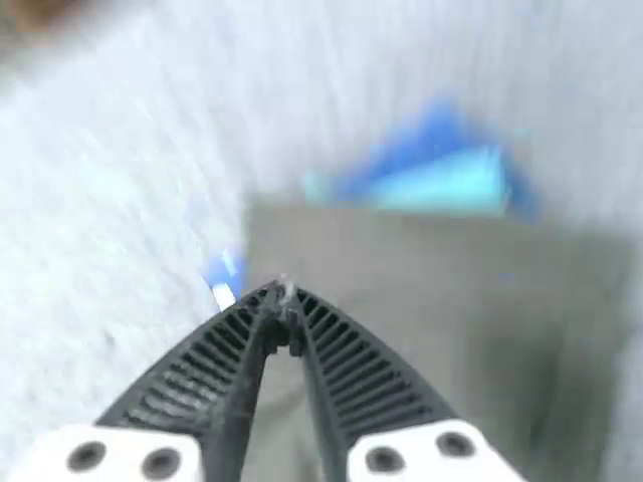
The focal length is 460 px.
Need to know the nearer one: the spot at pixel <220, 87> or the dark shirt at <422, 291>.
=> The dark shirt at <422, 291>
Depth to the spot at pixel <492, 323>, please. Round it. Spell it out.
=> Twenty-four centimetres
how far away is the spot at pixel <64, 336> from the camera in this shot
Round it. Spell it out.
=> Thirty-one centimetres
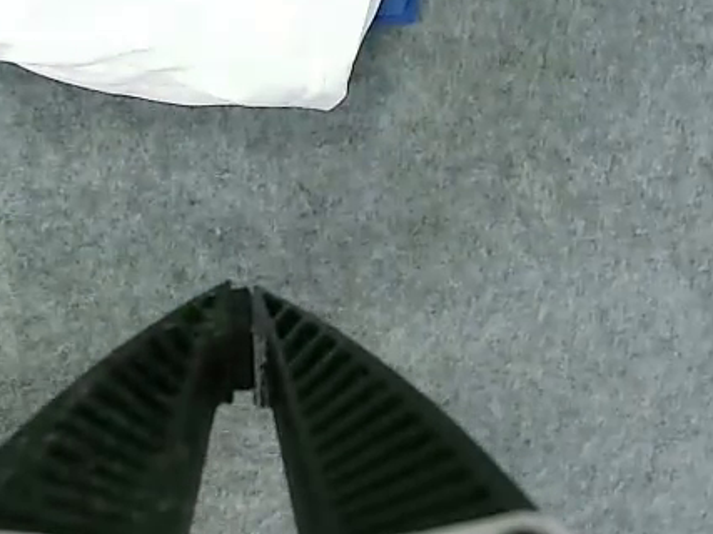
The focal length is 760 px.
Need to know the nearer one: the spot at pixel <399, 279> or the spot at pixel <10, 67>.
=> The spot at pixel <10, 67>
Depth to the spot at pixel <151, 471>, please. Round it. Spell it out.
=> Nine centimetres
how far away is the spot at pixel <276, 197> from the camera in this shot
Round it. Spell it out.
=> Twenty-nine centimetres
